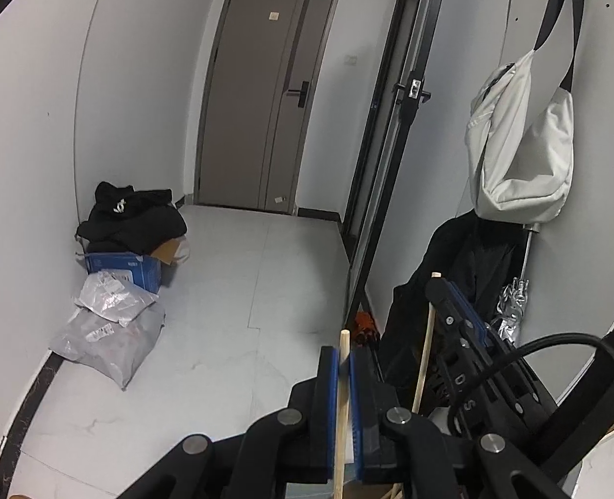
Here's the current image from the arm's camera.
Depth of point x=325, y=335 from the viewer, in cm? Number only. 124.7
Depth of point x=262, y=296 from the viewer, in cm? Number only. 143.7
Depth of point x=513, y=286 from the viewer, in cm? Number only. 43.7
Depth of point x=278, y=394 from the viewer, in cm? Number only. 93.1
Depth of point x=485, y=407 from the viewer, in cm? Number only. 10.2
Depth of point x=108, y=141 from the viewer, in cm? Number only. 109.3
